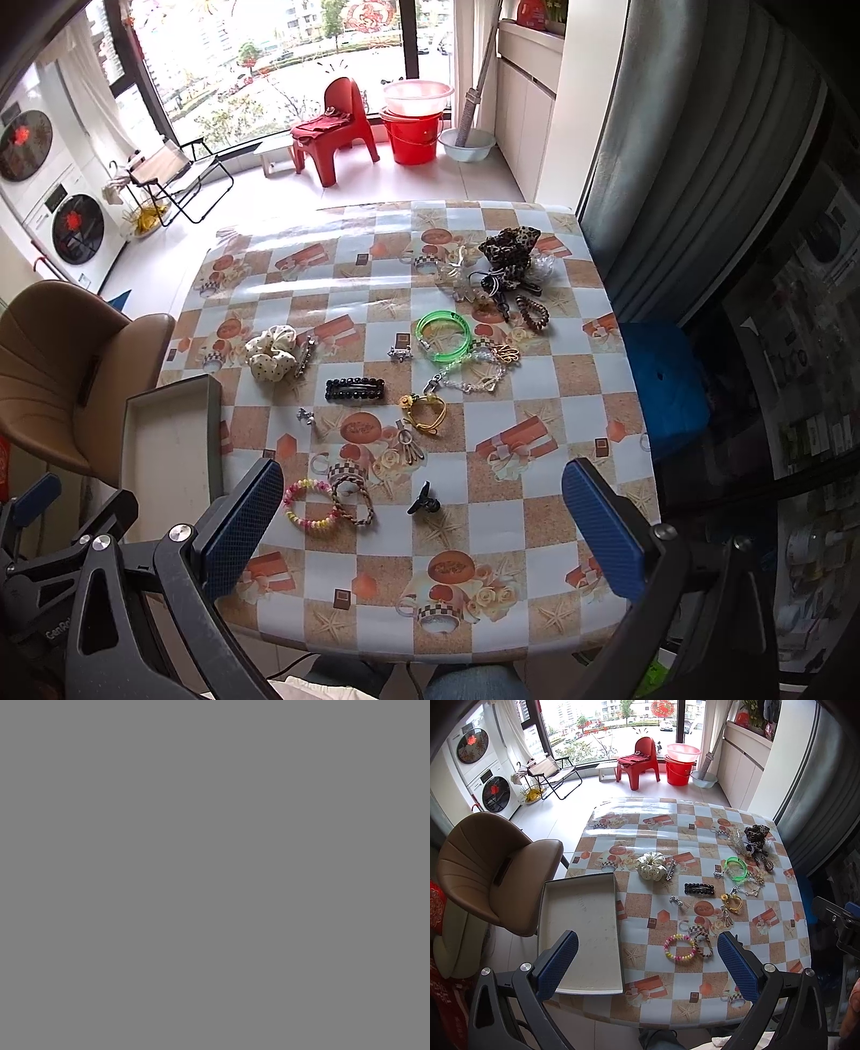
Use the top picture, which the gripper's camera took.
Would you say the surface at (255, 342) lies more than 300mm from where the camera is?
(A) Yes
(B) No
A
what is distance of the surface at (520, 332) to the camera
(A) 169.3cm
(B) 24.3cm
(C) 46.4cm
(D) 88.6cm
C
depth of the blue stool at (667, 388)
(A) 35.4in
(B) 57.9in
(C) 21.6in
C
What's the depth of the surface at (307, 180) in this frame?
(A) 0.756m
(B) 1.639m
B
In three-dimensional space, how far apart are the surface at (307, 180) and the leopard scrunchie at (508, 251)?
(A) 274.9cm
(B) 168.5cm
B
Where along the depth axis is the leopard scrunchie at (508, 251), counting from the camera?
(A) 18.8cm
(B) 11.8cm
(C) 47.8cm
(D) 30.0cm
C
